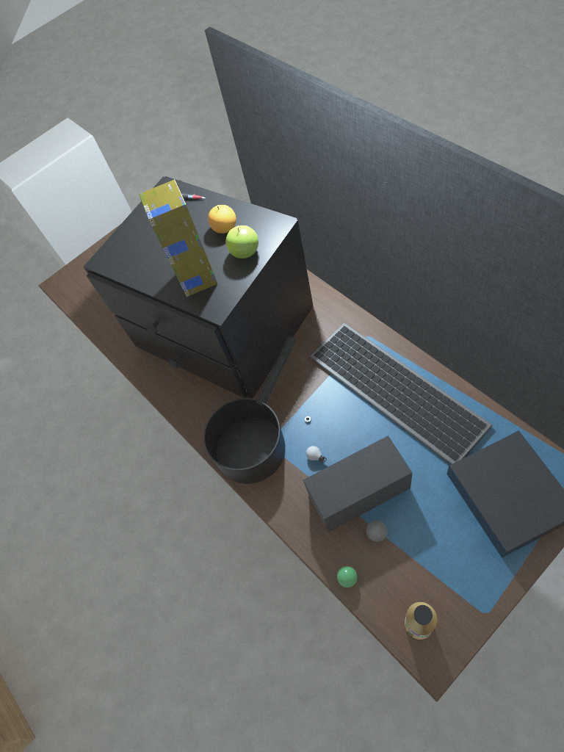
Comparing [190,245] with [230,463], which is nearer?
[190,245]

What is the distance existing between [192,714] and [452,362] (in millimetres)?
1441

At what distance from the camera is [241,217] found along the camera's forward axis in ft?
4.097

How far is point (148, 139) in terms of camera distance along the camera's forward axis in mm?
3441

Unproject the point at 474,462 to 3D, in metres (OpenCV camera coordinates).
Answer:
(0.394, 0.177, 1.161)

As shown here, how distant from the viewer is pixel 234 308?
44.44 inches

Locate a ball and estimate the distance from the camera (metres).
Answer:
[346,576], 1.101 metres

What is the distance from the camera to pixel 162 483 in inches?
90.70

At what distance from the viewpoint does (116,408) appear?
251.7 centimetres

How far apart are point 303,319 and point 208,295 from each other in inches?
14.67

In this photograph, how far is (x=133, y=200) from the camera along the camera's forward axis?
318.5cm

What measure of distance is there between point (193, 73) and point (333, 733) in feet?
12.245

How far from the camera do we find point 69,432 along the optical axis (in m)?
2.495

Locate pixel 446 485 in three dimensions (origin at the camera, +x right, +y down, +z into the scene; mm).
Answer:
(349, 233, 1198)

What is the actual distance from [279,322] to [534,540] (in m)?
0.710

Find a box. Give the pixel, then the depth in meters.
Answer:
[510,493], 1.119 meters

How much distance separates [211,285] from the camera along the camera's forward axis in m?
1.159

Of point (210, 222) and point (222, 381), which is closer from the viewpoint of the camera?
point (210, 222)

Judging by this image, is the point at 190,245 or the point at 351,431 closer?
the point at 190,245
